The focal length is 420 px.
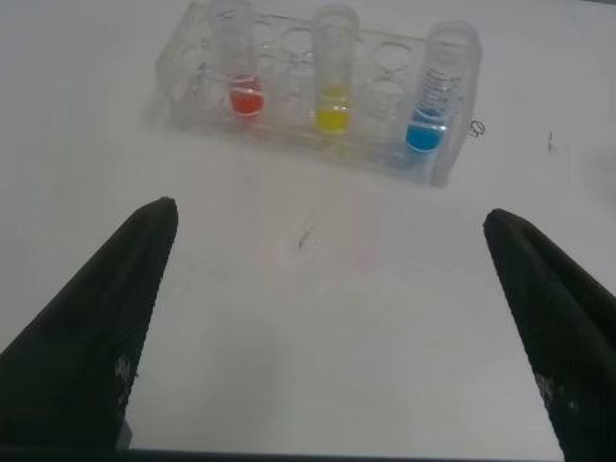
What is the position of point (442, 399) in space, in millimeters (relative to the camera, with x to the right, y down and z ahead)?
(90, 113, 280)

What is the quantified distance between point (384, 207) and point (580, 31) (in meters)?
0.284

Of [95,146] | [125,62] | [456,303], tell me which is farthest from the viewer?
[125,62]

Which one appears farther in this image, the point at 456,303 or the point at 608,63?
the point at 608,63

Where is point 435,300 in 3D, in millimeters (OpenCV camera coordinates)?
(94, 52, 309)

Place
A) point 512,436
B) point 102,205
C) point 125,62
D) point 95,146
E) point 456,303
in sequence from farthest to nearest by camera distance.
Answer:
point 125,62 → point 95,146 → point 102,205 → point 456,303 → point 512,436

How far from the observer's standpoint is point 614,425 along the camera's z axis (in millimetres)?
70

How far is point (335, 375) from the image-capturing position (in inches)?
11.37

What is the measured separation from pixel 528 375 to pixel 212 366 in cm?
21.8

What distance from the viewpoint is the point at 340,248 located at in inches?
12.94

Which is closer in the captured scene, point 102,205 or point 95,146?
point 102,205

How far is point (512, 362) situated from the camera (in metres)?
0.289

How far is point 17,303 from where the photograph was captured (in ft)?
1.040

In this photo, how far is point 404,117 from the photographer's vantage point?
33.8 centimetres

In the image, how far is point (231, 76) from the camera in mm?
347

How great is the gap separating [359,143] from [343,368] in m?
0.187

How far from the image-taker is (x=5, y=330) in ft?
1.012

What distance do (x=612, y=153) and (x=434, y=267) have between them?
0.625ft

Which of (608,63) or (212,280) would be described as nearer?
(212,280)

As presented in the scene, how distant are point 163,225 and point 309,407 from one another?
0.216 meters

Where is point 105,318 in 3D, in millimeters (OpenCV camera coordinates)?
(-37, 16, 75)

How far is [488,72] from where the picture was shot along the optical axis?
0.399 m

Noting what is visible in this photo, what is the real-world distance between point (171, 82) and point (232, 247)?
0.632 feet
